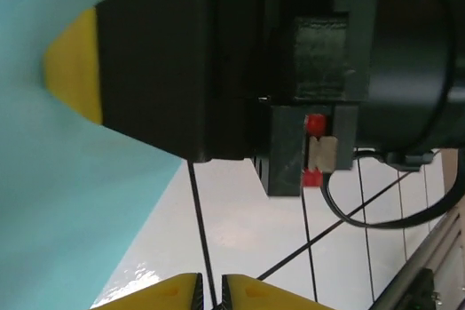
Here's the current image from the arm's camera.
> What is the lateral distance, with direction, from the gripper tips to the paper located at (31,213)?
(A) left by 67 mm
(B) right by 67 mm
(A)
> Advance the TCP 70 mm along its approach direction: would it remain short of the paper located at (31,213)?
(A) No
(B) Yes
(A)
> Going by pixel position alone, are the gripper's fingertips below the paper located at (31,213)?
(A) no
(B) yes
(B)
